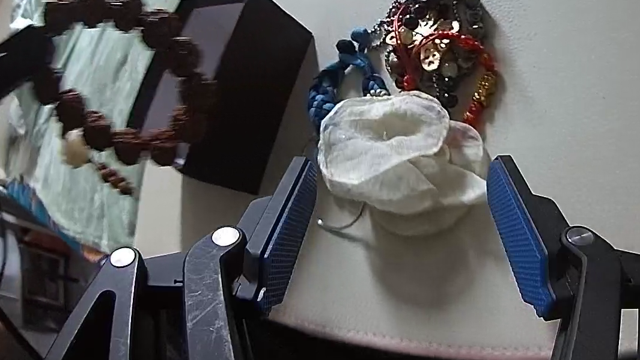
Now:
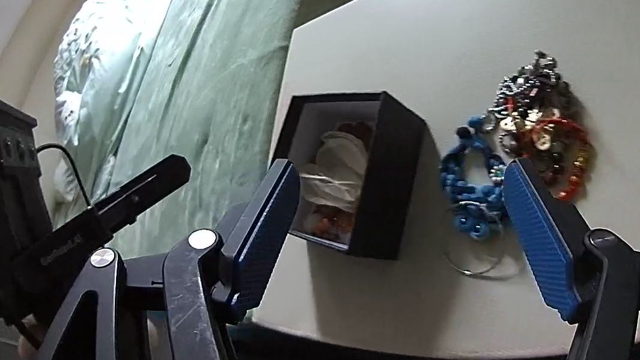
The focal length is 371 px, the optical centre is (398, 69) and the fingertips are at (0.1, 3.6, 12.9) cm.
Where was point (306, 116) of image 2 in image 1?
[192, 22]
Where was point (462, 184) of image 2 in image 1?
[328, 107]
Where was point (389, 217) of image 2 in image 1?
[248, 138]
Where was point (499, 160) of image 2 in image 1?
[379, 83]
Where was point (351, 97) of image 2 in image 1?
out of view
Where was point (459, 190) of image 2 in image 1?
[323, 114]
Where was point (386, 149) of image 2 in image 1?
[247, 54]
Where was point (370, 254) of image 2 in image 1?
[220, 181]
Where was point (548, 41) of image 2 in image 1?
out of view
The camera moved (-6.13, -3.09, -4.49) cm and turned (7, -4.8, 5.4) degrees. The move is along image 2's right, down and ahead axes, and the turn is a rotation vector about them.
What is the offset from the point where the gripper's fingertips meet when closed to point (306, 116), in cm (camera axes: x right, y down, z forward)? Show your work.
In image 1: (192, 22)
Lens distortion: too large to triangulate
Depth ≈ 32.0 cm
Right of the camera ≈ -8.2 cm
Down from the camera ≈ 4.1 cm
From the fingertips = (right, down, depth) - fingertips = (-8.2, 4.1, 32.0) - (0.1, 3.6, 12.9) = (-8.3, 0.5, 19.1) cm
Is that point where the fingertips would close? no
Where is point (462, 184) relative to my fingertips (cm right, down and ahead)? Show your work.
In image 1: (328, 107)
Lens distortion: small
Without the rotation = (328, 107) rotated by (-7, 4.8, -5.4) degrees = (365, 158)
Shift in x = 365 - 462 = -97 px
Pixels from centre = 365 - 398 = -33 px
Depth = (focal length × move right - pixels from centre × move ahead) / shift = (371 × (-6.13) - (-33) × (-4.49)) / (-97) = (-2274.23 - 148.17) / (-97) = -2422.4 / (-97) = 25.0 cm
Right of the camera ≈ 4.5 cm
Down from the camera ≈ 8.1 cm
From the fingertips = (right, down, depth) - fingertips = (4.5, 8.1, 25.0) - (0.1, 3.6, 12.9) = (4.4, 4.5, 12.1) cm
Is that point where the fingertips would close? no
